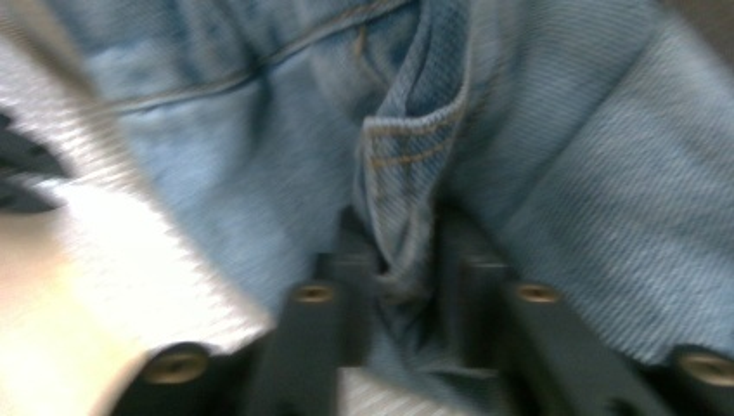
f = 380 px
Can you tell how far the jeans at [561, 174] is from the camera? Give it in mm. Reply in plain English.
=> 82 millimeters.
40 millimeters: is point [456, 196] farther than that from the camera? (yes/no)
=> yes
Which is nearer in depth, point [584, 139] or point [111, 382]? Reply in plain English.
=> It looks like point [584, 139] is nearer.
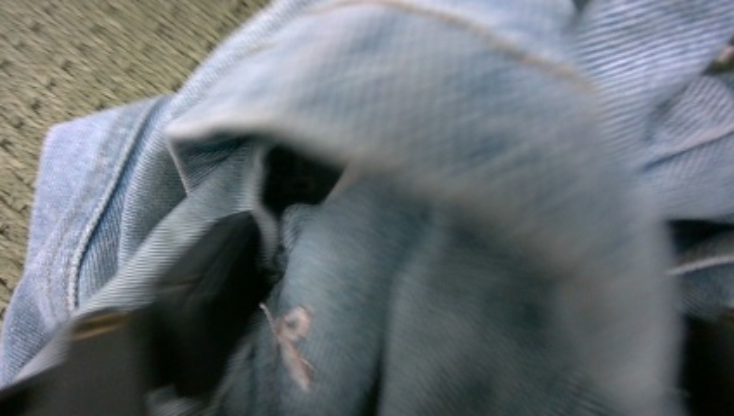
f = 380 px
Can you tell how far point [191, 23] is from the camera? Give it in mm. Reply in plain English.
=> 155 millimeters.
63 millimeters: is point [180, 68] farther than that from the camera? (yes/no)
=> yes
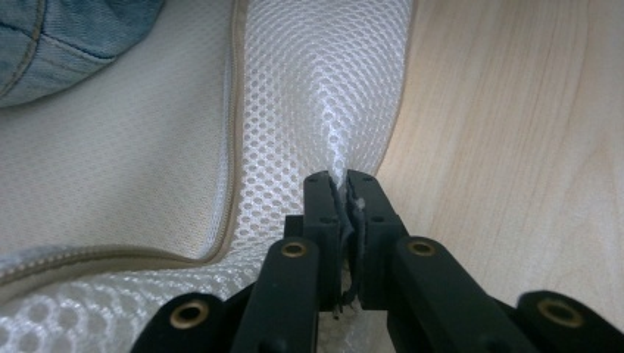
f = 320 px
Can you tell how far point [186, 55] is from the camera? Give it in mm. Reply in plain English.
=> 124 millimeters.
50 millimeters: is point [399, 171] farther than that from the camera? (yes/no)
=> yes
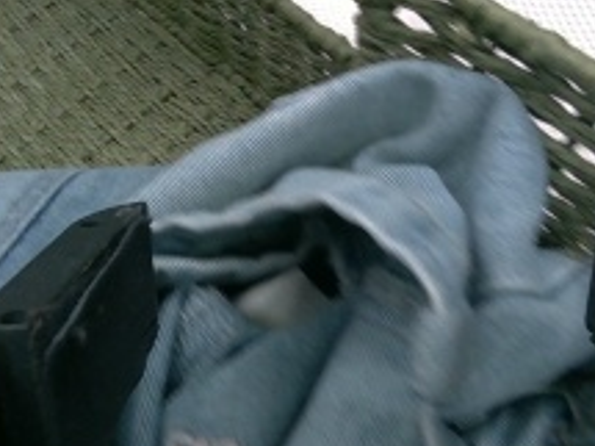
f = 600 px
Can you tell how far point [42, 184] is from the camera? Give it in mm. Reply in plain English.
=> 208 millimeters.
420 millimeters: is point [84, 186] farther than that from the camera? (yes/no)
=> no
